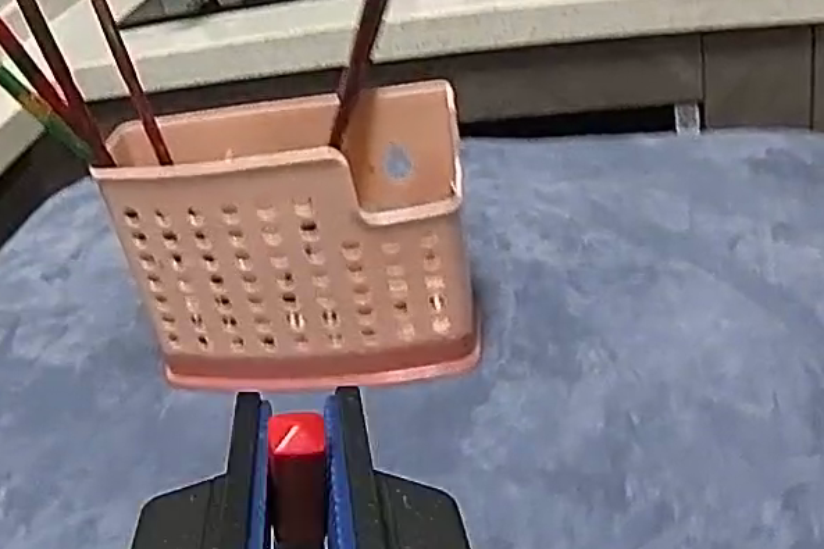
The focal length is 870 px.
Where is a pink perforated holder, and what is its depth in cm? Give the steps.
Position in the image: (286, 261)
Opposite edges: (130, 263), (461, 226)
Apparent size = sqrt((461 - 130)^2 + (263 - 226)^2) = 333 px
Actual size ≈ 17.9 cm
Depth = focal length * actual size / apparent size = 870 * 17.9 / 333 = 46.8 cm
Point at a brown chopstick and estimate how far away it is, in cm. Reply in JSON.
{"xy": [31, 11], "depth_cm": 39.5}
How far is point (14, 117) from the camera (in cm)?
84.1
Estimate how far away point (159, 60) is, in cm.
89.6
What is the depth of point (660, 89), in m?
0.796
